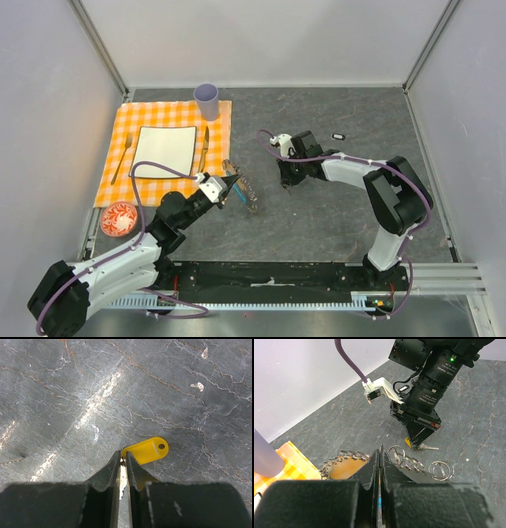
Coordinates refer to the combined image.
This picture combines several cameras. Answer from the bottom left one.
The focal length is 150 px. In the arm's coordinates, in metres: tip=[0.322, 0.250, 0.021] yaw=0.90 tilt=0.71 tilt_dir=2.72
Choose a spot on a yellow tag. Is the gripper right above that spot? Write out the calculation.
Yellow tag: pixel (147, 450)
Spot straight below the gripper: (123, 455)
Error right in the picture: about 0.023 m
Error up in the picture: about 0.005 m
Picture right, in the arm's axes = (cos(yaw), sin(yaw)) = (cos(0.90), sin(0.90)) = (0.622, 0.783)
Picture up, in the arm's axes = (-sin(yaw), cos(yaw)) = (-0.783, 0.622)
Move = error right * picture right + error up * picture up = 0.023 * (0.622, 0.783) + 0.005 * (-0.783, 0.622) = (0.010, 0.021) m
Goal = tip + move = (0.322, 0.250) + (0.010, 0.021) = (0.332, 0.271) m
Distance to move = sqrt(0.010^2 + 0.021^2) = 0.023 m
Lined up (within 0.02 m)? 0.023 >= 0.02, so no
